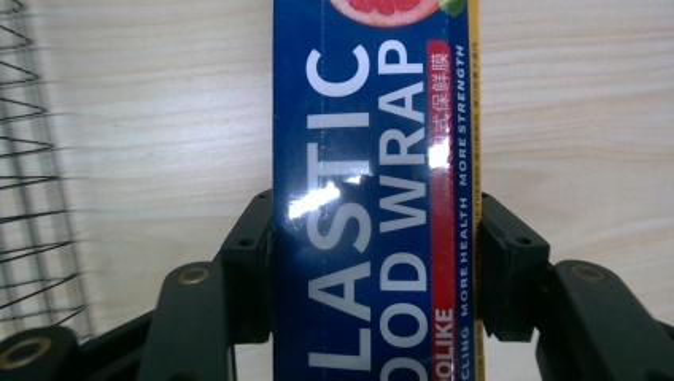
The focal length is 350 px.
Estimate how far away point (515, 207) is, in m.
0.157
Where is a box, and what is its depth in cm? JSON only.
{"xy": [377, 65], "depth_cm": 7.8}
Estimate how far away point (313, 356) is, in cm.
7.7
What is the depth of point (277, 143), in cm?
8.0
